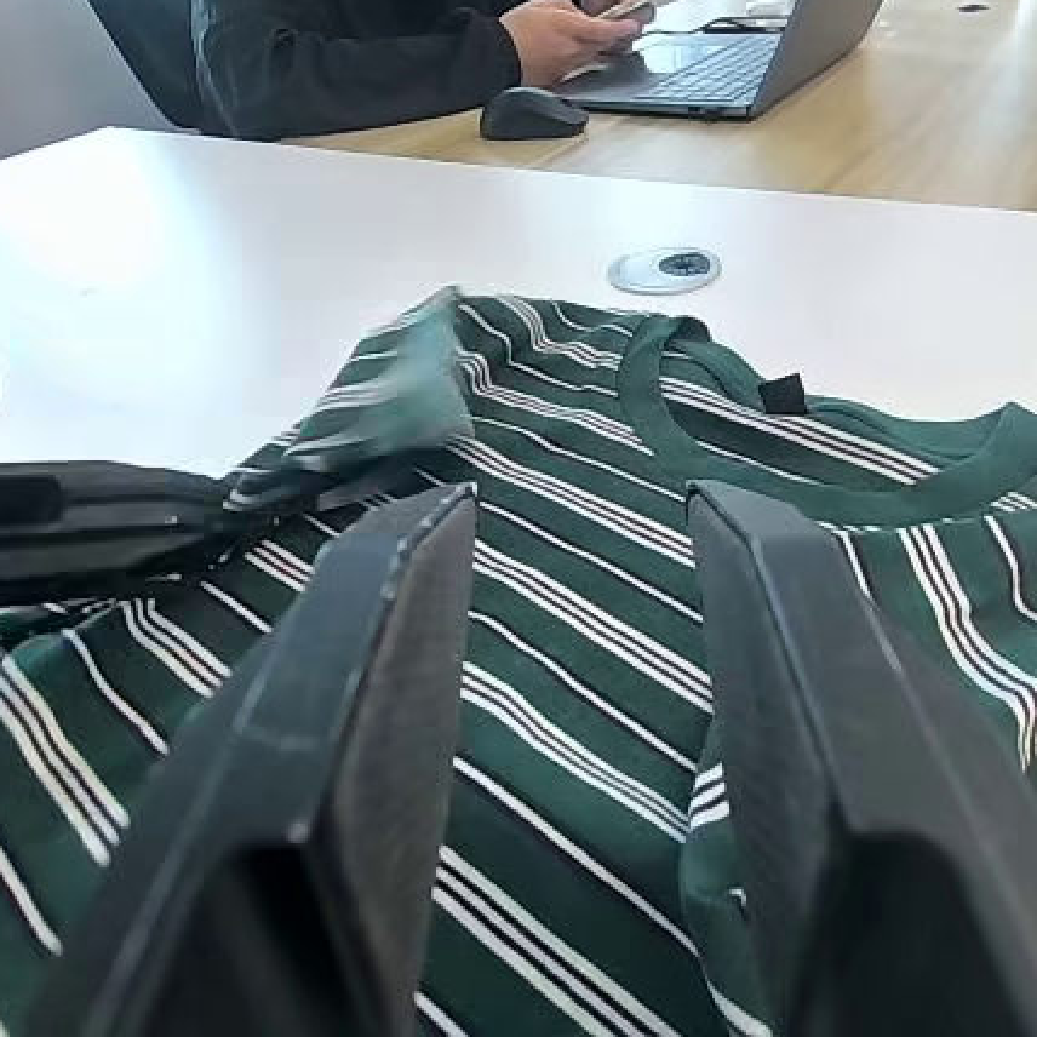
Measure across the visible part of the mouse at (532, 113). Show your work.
Actual size: about 8.7 cm
Endpoints: (483, 113), (585, 113)
Size in pixels = 585 - 483 = 102 px
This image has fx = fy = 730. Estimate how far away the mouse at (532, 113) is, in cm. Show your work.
Depth = focal length * actual size / size in pixels = 730 * 8.7 / 102 = 62.3 cm
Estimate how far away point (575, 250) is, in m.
0.42
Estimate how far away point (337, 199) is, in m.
0.53
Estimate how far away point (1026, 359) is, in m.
0.29
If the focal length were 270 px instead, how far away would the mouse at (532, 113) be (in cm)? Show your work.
Depth = focal length * actual size / size in pixels = 270 * 8.7 / 102 = 23.0 cm
